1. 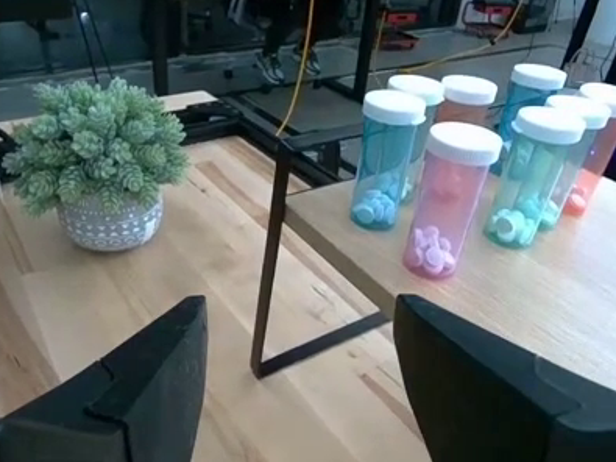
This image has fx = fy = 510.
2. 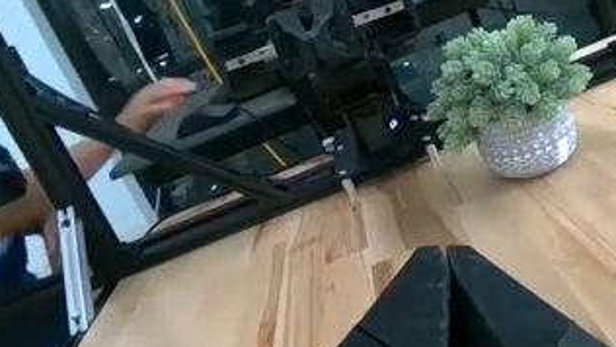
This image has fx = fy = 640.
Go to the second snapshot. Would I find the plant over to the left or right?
right
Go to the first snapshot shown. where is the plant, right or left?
left
